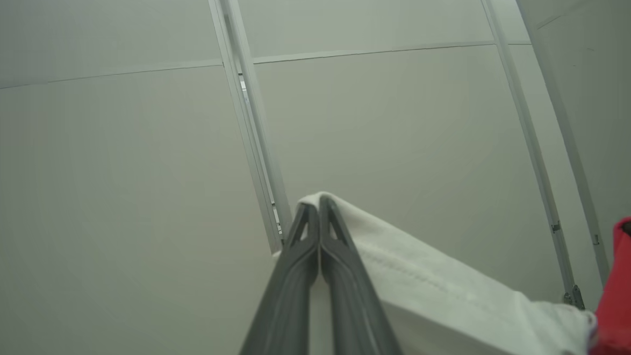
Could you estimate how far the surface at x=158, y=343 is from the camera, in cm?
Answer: About 56.2 centimeters.
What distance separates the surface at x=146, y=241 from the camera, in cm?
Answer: About 59.0 centimeters.
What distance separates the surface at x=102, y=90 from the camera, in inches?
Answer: About 24.2 inches.
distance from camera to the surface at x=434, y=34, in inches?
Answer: About 35.9 inches.
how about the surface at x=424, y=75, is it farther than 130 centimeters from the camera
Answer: Nope.
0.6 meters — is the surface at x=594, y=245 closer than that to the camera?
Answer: Nope.
